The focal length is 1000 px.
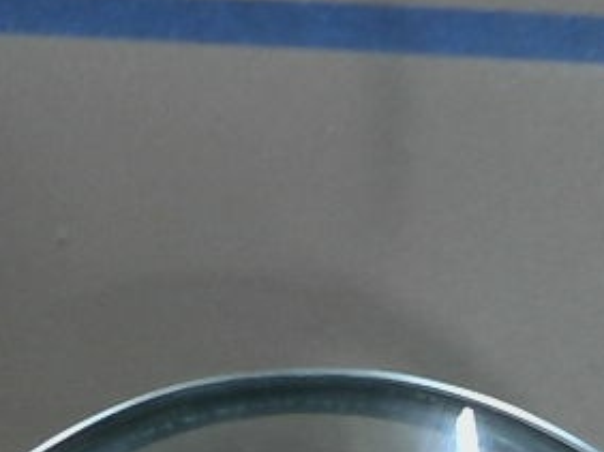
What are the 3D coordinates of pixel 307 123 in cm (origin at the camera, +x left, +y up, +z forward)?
(-0.1, 2.1, 20.9)

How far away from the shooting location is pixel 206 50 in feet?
0.68

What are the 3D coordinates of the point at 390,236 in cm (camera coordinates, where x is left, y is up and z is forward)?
(-1.8, -0.2, 20.8)

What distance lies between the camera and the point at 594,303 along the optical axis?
209 mm

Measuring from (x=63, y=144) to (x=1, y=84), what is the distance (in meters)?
0.02

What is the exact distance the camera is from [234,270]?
0.20 meters

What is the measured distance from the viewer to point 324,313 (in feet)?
0.67

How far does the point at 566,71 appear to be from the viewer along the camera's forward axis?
0.700 feet

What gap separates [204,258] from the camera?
0.20 m

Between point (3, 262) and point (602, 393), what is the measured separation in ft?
0.42

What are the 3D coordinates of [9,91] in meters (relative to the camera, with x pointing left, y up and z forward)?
(0.060, 0.028, 0.205)

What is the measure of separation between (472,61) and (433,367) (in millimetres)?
64

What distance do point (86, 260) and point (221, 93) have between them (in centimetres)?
4.4

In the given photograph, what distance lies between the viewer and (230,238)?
8.09 inches

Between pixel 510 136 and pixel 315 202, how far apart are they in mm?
43

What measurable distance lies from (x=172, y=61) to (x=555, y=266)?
0.09 m

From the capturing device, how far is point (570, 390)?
207mm

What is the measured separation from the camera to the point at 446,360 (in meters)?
0.21
